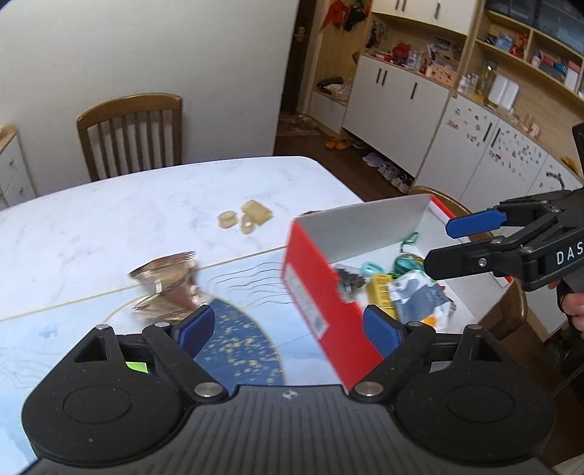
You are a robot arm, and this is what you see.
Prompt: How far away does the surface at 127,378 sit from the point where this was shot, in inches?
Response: About 2.3 inches.

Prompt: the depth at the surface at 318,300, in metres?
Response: About 0.299 metres.

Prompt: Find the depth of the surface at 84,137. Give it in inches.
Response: About 30.6 inches.

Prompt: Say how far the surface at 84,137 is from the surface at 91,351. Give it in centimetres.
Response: About 110.6 centimetres.

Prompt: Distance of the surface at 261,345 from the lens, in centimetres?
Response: About 30.8 centimetres.

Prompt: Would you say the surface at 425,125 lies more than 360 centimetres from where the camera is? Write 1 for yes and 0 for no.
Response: 0

